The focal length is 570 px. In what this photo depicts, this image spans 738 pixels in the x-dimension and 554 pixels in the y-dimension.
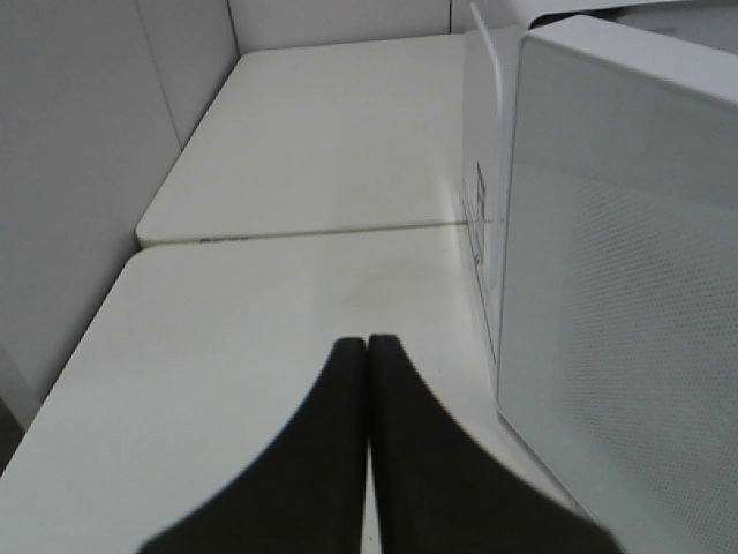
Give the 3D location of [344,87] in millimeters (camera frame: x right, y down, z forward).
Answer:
(-37, -266, 923)

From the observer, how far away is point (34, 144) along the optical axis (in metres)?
0.466

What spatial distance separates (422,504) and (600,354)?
9.05 inches

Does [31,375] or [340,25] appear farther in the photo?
[340,25]

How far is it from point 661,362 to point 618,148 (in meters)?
0.091

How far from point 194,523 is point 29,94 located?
0.500 meters

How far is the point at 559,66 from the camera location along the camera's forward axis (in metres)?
0.225

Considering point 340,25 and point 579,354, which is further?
point 340,25

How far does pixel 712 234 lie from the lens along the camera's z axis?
0.191 m

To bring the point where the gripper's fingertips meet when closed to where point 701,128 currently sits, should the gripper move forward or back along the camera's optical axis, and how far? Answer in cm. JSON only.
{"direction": "forward", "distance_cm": 5.9}

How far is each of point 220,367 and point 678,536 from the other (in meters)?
0.321

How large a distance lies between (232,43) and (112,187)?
53.4 centimetres

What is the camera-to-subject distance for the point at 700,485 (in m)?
0.236

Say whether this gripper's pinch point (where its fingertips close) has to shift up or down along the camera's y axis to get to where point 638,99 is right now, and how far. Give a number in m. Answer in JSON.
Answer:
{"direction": "up", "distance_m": 0.084}

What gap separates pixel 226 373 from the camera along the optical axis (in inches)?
17.47

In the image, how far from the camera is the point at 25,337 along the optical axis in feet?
1.450

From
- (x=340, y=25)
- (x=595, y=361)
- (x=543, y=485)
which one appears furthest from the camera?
(x=340, y=25)

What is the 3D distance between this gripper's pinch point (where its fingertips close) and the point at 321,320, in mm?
363

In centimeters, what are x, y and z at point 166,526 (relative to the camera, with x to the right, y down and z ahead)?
(-12.1, 16.6, 34.7)

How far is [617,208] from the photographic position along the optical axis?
0.738ft

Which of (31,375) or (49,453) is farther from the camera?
(31,375)

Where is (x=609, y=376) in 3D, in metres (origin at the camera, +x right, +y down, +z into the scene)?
(0.113, 0.058, 0.267)

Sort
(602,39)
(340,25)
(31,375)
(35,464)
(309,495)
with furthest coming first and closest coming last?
(340,25) > (31,375) > (35,464) > (602,39) > (309,495)

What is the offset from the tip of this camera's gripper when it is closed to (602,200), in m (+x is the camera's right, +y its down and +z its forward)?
(0.095, -0.052, 0.110)

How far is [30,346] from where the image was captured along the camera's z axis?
446 millimetres

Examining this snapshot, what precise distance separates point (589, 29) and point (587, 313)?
0.124 metres

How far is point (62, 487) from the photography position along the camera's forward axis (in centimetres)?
37.7
